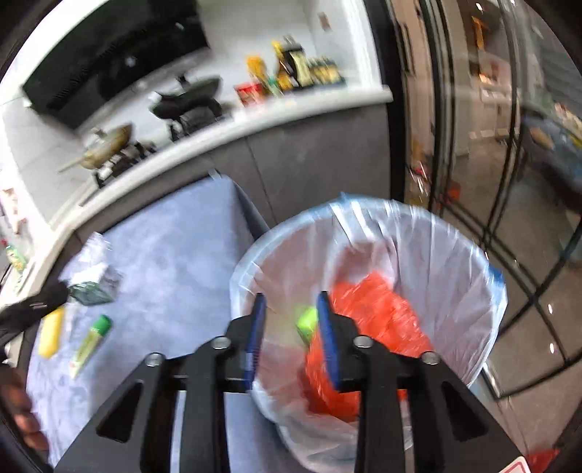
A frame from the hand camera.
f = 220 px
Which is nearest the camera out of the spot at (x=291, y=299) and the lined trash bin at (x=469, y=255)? I'd say the lined trash bin at (x=469, y=255).
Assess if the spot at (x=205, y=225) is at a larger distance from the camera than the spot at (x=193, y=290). yep
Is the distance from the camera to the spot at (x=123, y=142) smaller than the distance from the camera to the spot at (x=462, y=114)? yep
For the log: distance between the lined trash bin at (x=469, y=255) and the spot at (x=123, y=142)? approx 111.3 cm
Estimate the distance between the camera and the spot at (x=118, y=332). Estimated at 21.3 cm.
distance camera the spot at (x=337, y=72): About 73.4 cm.
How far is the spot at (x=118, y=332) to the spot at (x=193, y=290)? Best guess: 13.2 cm.
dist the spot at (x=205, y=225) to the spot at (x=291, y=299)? Looks like 17.1 cm.
